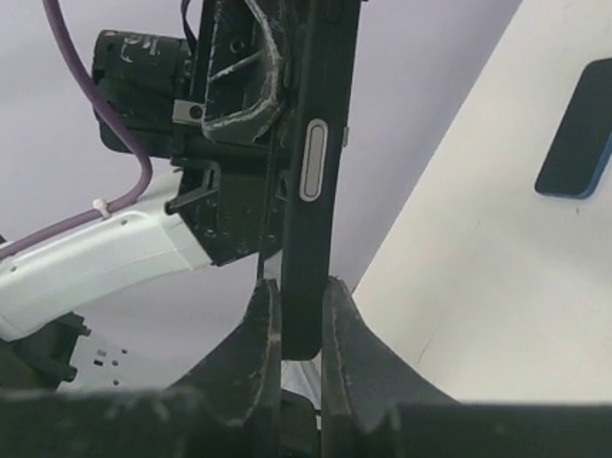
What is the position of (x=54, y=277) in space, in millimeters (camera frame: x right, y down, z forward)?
(-181, 35, 401)

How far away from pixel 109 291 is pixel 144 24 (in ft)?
1.376

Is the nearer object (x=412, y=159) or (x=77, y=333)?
(x=77, y=333)

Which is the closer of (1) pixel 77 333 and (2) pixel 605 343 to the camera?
(2) pixel 605 343

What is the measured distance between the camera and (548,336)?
47.5 cm

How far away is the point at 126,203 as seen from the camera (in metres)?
0.392

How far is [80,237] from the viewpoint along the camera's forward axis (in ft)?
1.299

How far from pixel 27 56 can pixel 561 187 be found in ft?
2.056

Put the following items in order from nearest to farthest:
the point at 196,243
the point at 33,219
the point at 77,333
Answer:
the point at 196,243 < the point at 77,333 < the point at 33,219

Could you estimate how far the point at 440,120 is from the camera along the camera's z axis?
84.8 cm

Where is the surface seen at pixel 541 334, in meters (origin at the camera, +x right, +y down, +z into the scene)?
(0.205, 0.092, 0.482)

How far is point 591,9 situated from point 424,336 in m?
0.406

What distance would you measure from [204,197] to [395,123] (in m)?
0.533

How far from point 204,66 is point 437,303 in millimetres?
443

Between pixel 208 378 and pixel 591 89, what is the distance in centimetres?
56.7

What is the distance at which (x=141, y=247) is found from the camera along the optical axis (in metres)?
0.390

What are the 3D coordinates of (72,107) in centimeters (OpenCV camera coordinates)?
(-29.9, -15.5, 70.9)

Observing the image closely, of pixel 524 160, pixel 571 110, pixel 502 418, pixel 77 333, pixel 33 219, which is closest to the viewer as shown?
pixel 502 418

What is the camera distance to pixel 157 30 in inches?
27.67

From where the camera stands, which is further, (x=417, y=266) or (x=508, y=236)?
(x=417, y=266)

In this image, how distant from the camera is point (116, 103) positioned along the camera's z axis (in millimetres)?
320

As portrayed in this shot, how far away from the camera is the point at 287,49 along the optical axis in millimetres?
176

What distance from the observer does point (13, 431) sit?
33 mm
